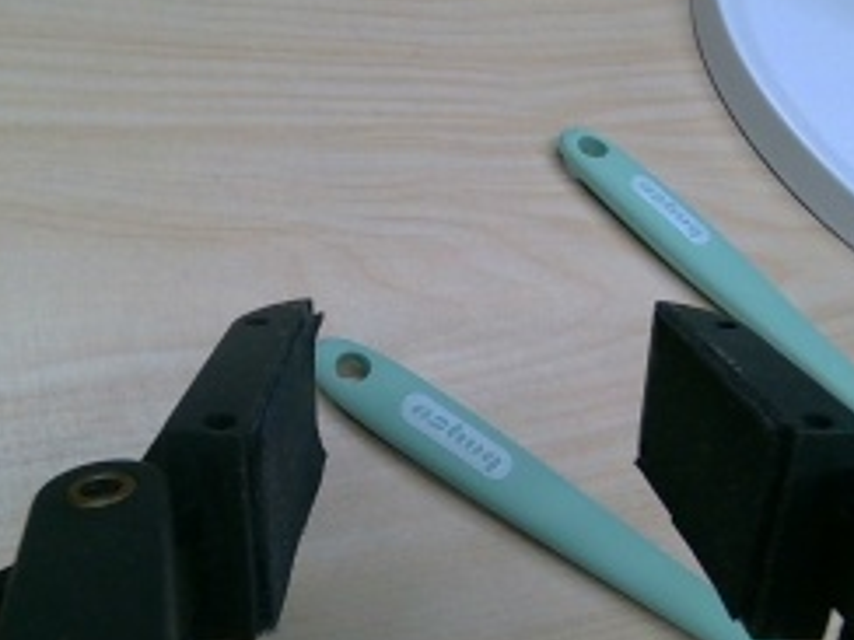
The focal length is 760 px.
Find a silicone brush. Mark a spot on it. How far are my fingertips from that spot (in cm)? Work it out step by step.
Where the fingertips would meet: at (501, 377), depth ≈ 11.2 cm
Silicone brush: at (390, 400), depth ≈ 14.9 cm
Ahead = object depth − fingertip depth = 14.9 − 11.2 = 3.7 cm
Right of the fingertips ≈ -1.8 cm
Down from the fingertips ≈ 0.5 cm
Straight-line distance = √(ahead² + right² + down²) = √(3.7² + (-1.8)² + 0.5²) = 4.1 cm
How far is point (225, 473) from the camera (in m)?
0.075
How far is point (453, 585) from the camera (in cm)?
14.2
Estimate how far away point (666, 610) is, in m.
0.145
